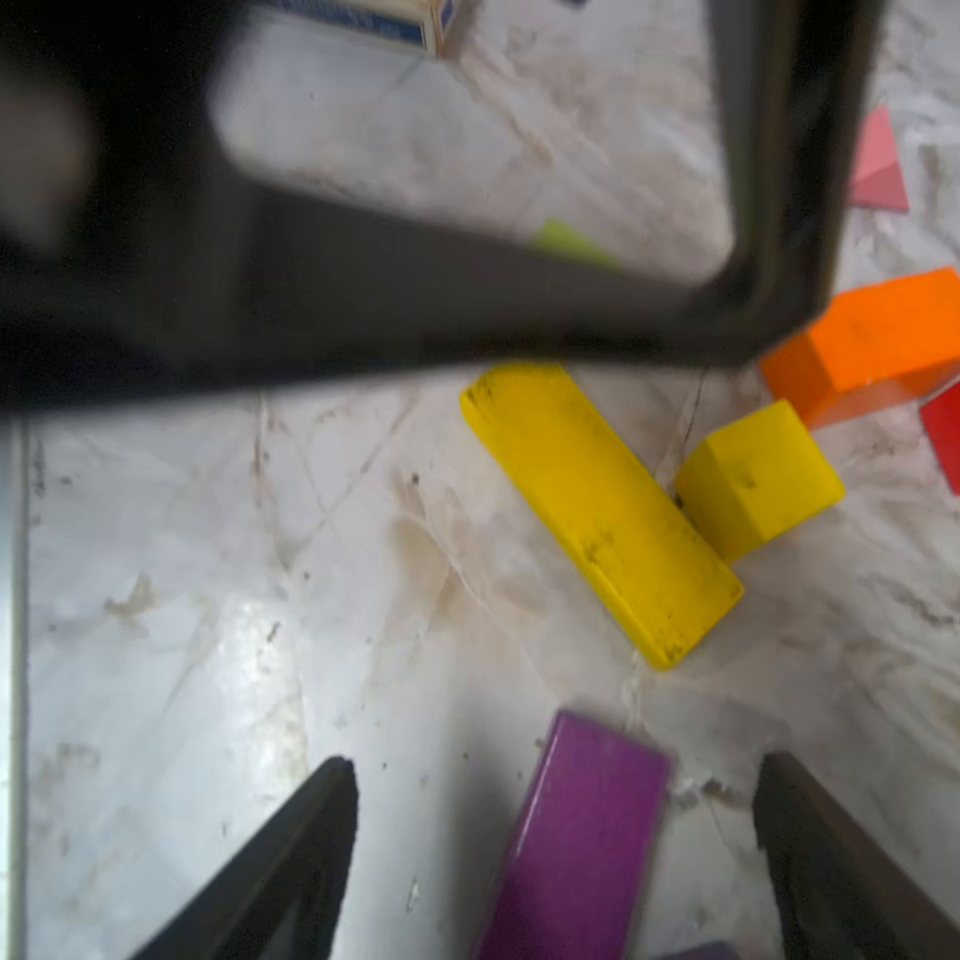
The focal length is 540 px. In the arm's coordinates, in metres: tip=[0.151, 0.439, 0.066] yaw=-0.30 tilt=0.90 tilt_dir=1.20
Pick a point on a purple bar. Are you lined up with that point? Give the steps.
Purple bar: at (576, 838)
Where the gripper would land if it went straight down: (551, 774)
Offset right in the picture ≈ 0.006 m
Offset up in the picture ≈ -0.012 m
Picture right, in the arm's axes = (cos(yaw), sin(yaw)) = (cos(-0.30), sin(-0.30)) = (0.955, -0.296)
Picture up, in the arm's axes = (-sin(yaw), cos(yaw)) = (0.296, 0.955)
Move = offset right · picture right + offset up · picture up = 0.006 · (0.955, -0.296) + (-0.012) · (0.296, 0.955) = (0.002, -0.013) m
Target = tip + move = (0.151, 0.439) + (0.002, -0.013) = (0.153, 0.426) m
Length of the move = √(0.002² + (-0.013)²) = 0.013 m
Lined up (within 0.02 m)? 0.013 < 0.02, so yes
